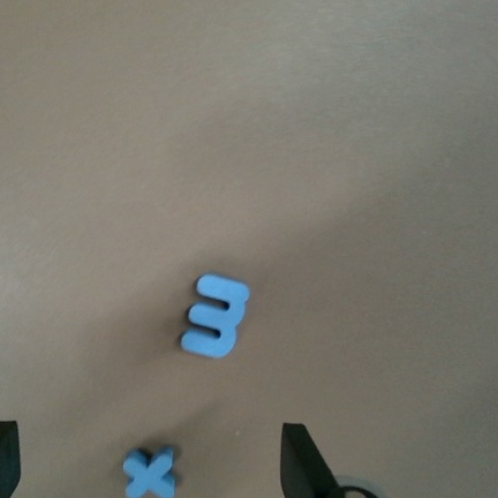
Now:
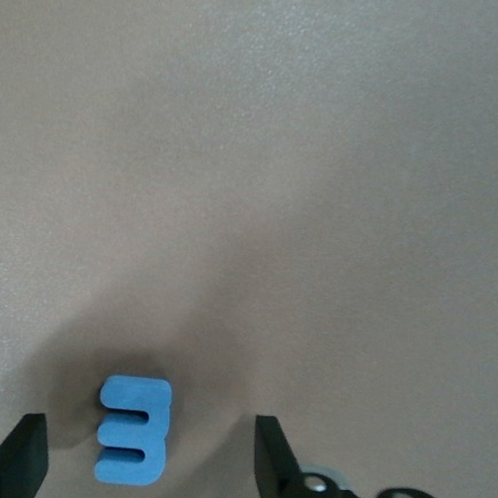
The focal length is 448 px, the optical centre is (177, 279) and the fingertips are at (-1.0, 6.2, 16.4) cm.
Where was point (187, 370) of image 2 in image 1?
[261, 280]
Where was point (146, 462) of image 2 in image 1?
[221, 340]
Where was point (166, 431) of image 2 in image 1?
[240, 320]
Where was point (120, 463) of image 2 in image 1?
[201, 338]
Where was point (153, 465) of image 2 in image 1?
[226, 342]
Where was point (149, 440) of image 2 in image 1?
[226, 323]
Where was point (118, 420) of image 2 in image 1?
[206, 305]
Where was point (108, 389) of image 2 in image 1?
[203, 281]
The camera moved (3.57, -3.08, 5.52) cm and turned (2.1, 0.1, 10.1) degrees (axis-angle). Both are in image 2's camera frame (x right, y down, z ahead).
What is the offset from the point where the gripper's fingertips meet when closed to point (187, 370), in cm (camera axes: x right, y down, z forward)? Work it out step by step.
In image 1: (261, 280)
Lens distortion: small
Corrected for the turn = (261, 280) rotated by (-2.1, -0.1, -10.1) degrees = (261, 282)
Shift in y = 282 - 370 = -88 px
Pixels from centre = 282 - 279 = 3 px
Depth = (focal length * move down - pixels from centre * move ahead) / shift = (448 * (-3.08) - 3 * 5.52) / (-88) = (-1379.84 - 16.56) / (-88) = -1396.4 / (-88) = 15.9 cm
Right of the camera = (x - centre x) * depth / focal length = (187 - 177) * 15.9 / 448 = 0.4 cm
Down from the camera = (y - centre y) * depth / focal length = (370 - 279) * 15.9 / 448 = 3.2 cm
Offset = (right, down, depth) - fingertips = (0.4, 3.2, 15.9) - (-1.0, 6.2, 16.4) = (1.4, -3.0, -0.5) cm
Between the fingers? no
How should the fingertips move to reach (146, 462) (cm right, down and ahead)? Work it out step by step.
In image 1: (221, 340)
Lens distortion: small
Corrected for the turn = (221, 340) rotated by (-2.1, -0.1, -10.1) degrees = (232, 348)
Shift in y = 348 - 462 = -114 px
Pixels from centre = 348 - 279 = 69 px
Depth = (focal length * move down - pixels from centre * move ahead) / shift = (448 * (-3.08) - 69 * 5.52) / (-114) = (-1379.84 - 380.88) / (-114) = -1760.72 / (-114) = 15.4 cm
Right of the camera = (x - centre x) * depth / focal length = (146 - 177) * 15.4 / 448 = -1.1 cm
Down from the camera = (y - centre y) * depth / focal length = (462 - 279) * 15.4 / 448 = 6.3 cm
Offset = (right, down, depth) - fingertips = (-1.1, 6.3, 15.4) - (-1.0, 6.2, 16.4) = (-0.1, 0.1, -1.0) cm
Between the fingers? yes
